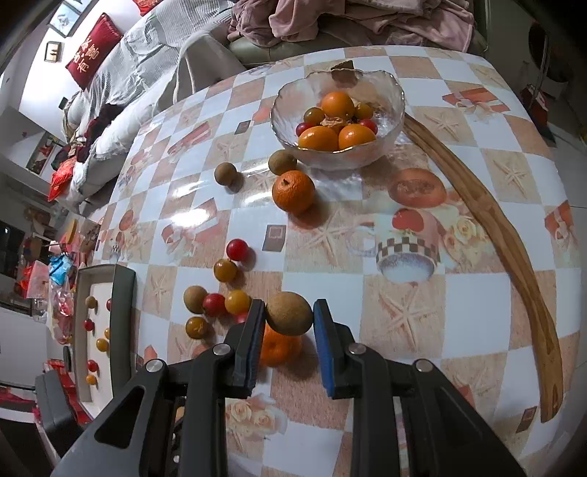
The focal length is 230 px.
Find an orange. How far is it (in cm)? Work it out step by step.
Location: (294, 189)
Opposite edges: (278, 177), (308, 207)
Apparent span = sqrt((308 - 278)**2 + (207 - 177)**2) = 42 px
Physical span ~ 3.5 cm
Depth = focal length * physical span / apparent span = 230 * 3.5 / 42 = 19.2 cm
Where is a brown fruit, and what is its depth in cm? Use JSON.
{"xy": [290, 315], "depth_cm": 11.2}
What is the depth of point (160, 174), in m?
0.319
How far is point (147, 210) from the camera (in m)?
0.302
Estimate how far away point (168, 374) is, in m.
0.063
